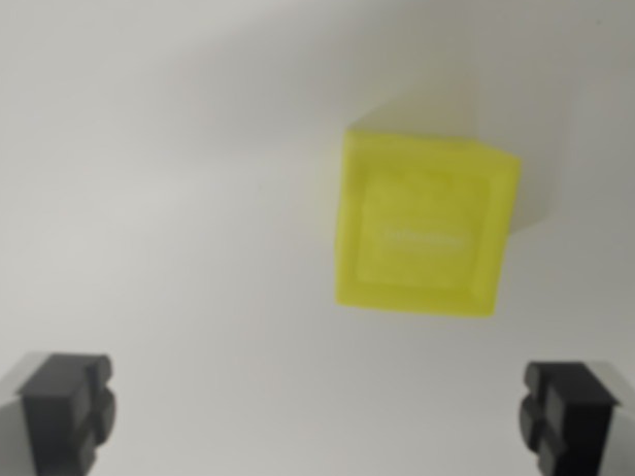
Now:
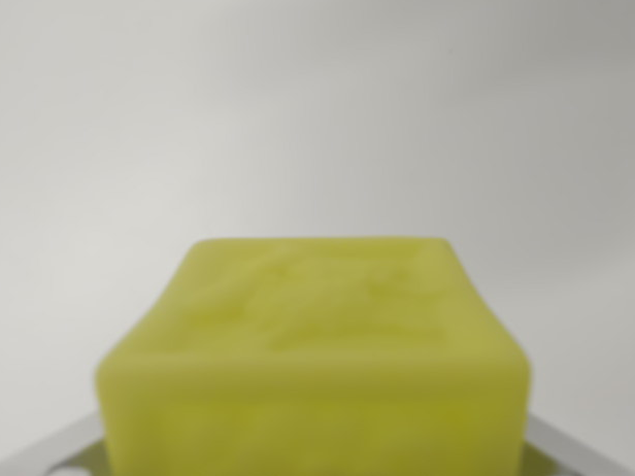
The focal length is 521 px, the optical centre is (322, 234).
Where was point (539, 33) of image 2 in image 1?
out of view
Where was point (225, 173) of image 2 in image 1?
[265, 166]
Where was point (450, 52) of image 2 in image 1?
[599, 24]
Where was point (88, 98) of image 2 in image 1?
[83, 44]
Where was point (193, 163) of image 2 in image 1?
[222, 148]
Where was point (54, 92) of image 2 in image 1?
[35, 31]
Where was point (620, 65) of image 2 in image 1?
out of view
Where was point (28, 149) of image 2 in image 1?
out of view
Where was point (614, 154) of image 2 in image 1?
out of view
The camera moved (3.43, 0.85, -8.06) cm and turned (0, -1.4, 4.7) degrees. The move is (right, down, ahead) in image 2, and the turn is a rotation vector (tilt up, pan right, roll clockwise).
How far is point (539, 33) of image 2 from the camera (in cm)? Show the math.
Same point in image 1: out of view, so can't triangulate
Depth ≈ 27.1 cm
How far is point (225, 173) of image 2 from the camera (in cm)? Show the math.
Same point in image 1: (265, 166)
Lens distortion: small
Without the rotation = (265, 166) rotated by (0, 1.4, -4.7) degrees = (272, 171)
Disparity in x = 272 - 225 = 47 px
Pixels from centre = 272 - 322 = -50 px
Depth = (focal length × move right - pixels from centre × move ahead) / disparity = (521 × 3.43 - (-50) × (-8.06)) / 47 = (1787.03 - 403) / 47 = 1384.03 / 47 = 29.4 cm
